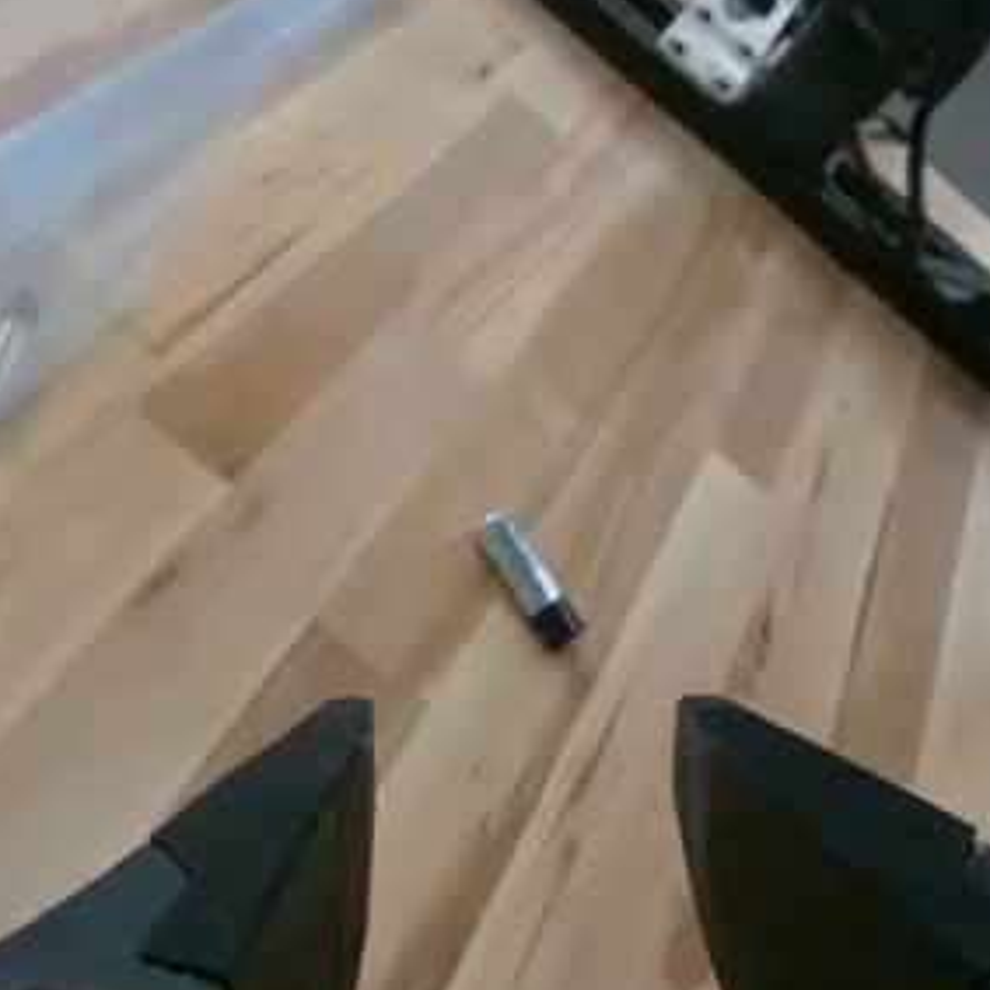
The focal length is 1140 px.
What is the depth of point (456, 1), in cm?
54.8
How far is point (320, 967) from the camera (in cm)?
7.9
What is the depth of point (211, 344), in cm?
36.9
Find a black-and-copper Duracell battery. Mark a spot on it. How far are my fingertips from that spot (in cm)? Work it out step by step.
Where the fingertips would meet: at (542, 753), depth ≈ 11.0 cm
Black-and-copper Duracell battery: at (526, 578), depth ≈ 37.6 cm
Forward = object depth - fingertip depth = 37.6 - 11.0 = 26.6 cm
Right of the fingertips ≈ 1.9 cm
Down from the fingertips ≈ -1.1 cm
Straight-line distance = √(forward² + right² + down²) = √(26.6² + 1.9² + (-1.1)²) = 26.7 cm
